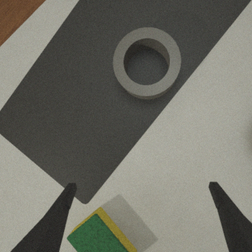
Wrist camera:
- What is the direct line distance between the sponge @ (103, 246) and the spot at pixel (20, 32) (cm)?
= 44.0
- Between the spot at pixel (93, 243) and the spot at pixel (31, 42), how far is it (cm)?
= 40.1
- How far from the camera would you say the sponge @ (103, 246) is (cm)?
= 34.9
- the spot at pixel (93, 243) or the spot at pixel (4, 118) nearer to camera
= spot at pixel (93, 243)
